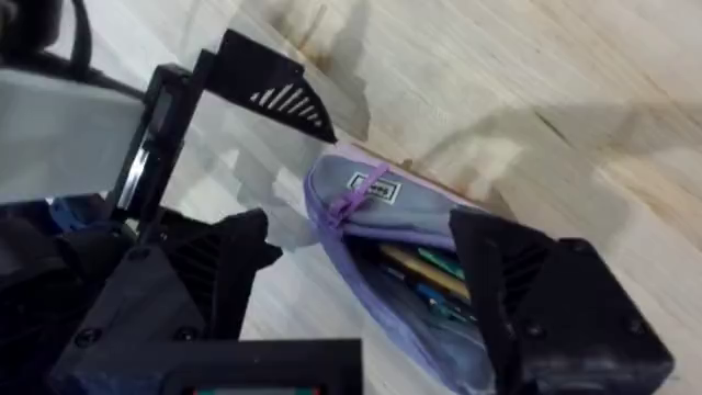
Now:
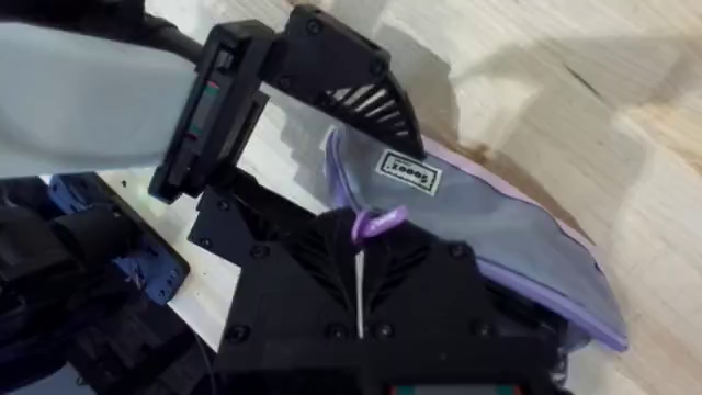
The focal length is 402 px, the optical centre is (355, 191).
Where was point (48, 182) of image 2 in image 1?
[51, 203]
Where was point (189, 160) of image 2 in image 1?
moved
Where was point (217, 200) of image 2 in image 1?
moved
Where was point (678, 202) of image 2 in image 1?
[637, 236]
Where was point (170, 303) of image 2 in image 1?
hidden
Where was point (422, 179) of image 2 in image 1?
moved
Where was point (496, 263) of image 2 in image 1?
hidden
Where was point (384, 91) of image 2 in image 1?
moved
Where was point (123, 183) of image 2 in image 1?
hidden
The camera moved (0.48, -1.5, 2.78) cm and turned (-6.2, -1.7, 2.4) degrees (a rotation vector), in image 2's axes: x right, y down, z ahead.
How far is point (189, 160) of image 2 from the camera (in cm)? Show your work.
Same point in image 1: it moved, so can't triangulate
Depth by eye ≈ 19.4 cm
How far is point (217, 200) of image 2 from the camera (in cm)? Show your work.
Same point in image 1: it moved, so can't triangulate
Depth by eye ≈ 20.9 cm
